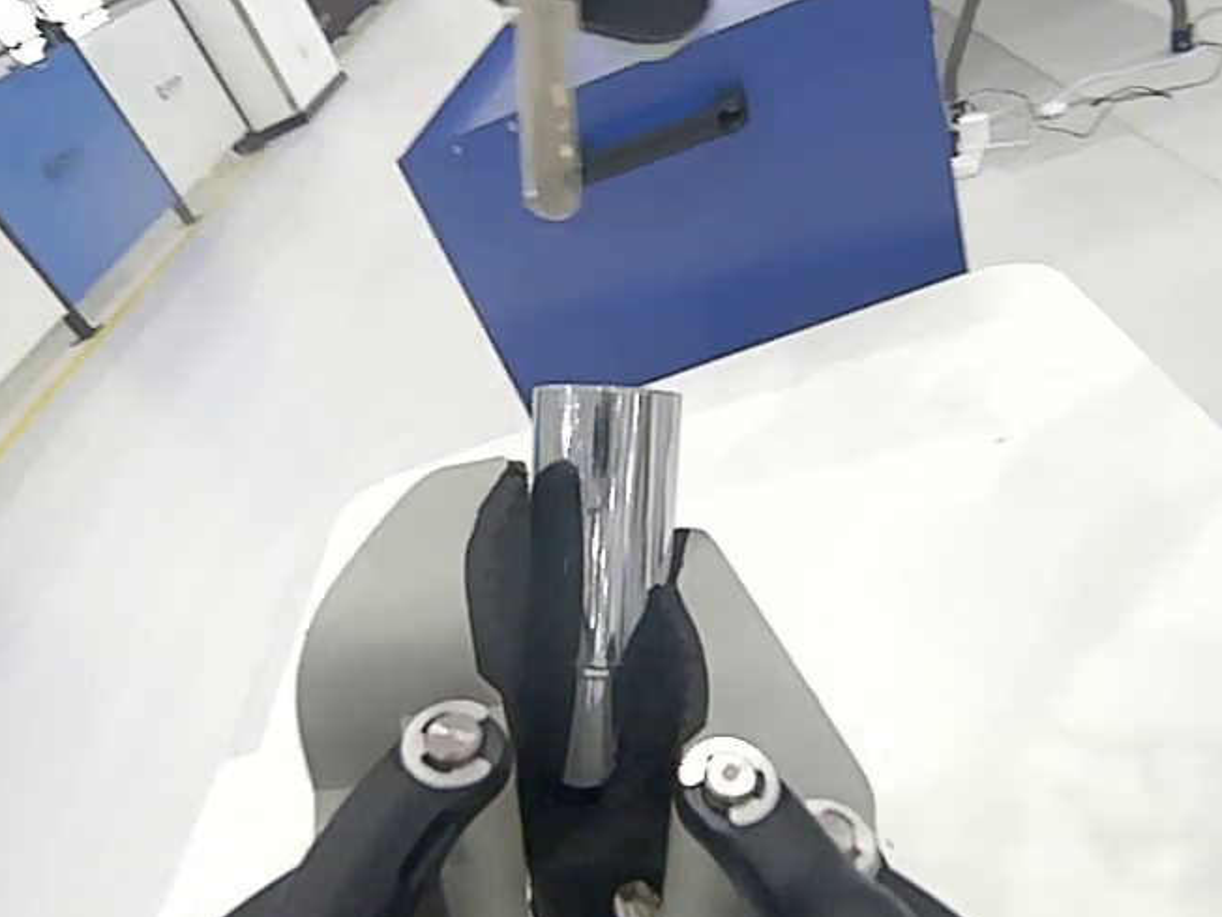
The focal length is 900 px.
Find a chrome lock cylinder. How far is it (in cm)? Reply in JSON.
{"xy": [608, 477], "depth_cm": 11.6}
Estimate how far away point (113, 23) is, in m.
4.750
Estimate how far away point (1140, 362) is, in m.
0.524
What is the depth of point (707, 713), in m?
0.099
